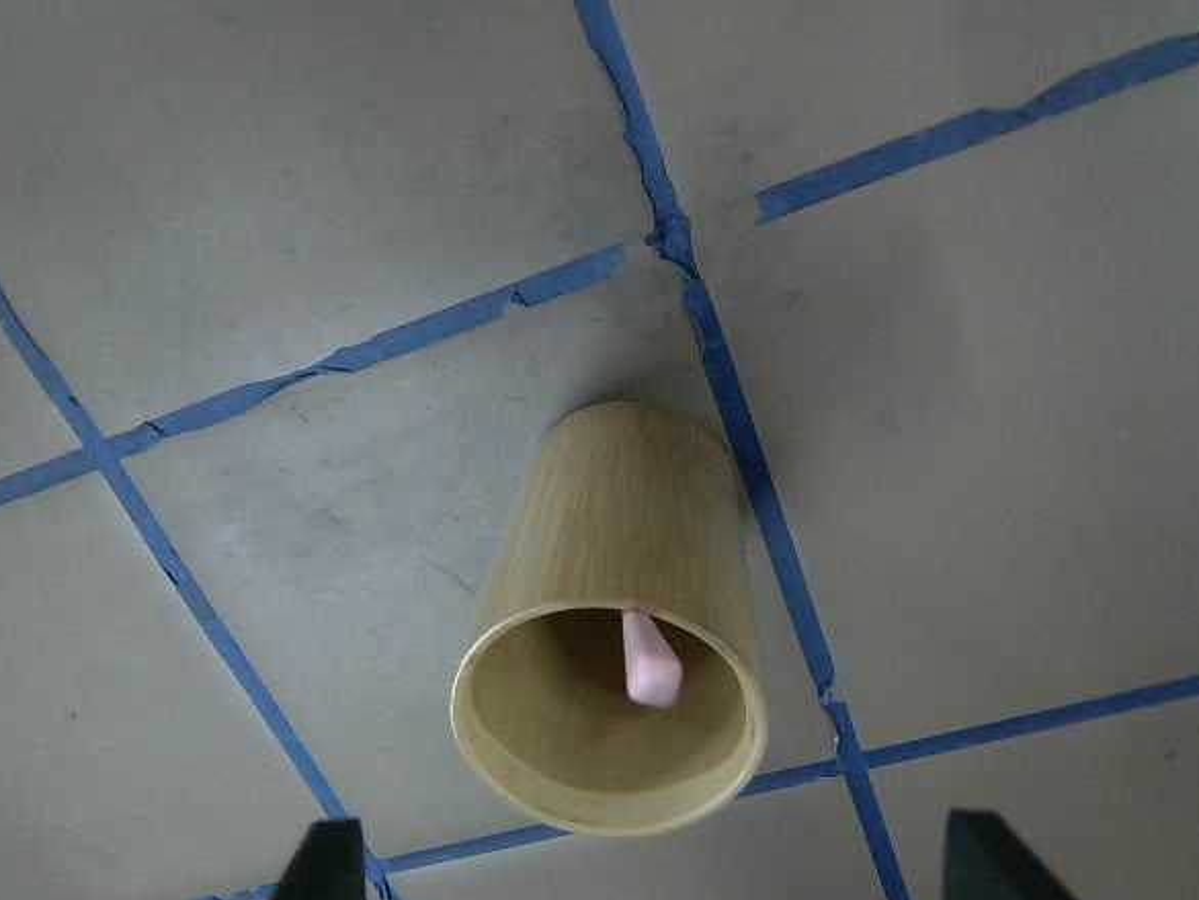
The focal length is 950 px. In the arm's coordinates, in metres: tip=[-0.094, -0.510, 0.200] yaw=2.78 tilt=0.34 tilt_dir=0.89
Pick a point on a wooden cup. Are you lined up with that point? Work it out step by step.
Wooden cup: pixel (613, 542)
Spot straight below the gripper: (663, 571)
Offset right in the picture ≈ -0.014 m
Offset up in the picture ≈ 0.003 m
Picture right, in the arm's axes = (cos(yaw), sin(yaw)) = (cos(2.78), sin(2.78)) = (-0.935, 0.354)
Picture up, in the arm's axes = (-sin(yaw), cos(yaw)) = (-0.354, -0.935)
Move = offset right × picture right + offset up × picture up = -0.014 × (-0.935, 0.354) + 0.003 × (-0.354, -0.935) = (0.012, -0.008) m
New position = tip + move = (-0.094, -0.510) + (0.012, -0.008) = (-0.082, -0.518) m
Distance to move = √(0.012² + (-0.008)²) = 0.014 m
Lined up (within 0.02 m)? 0.014 < 0.02, so yes
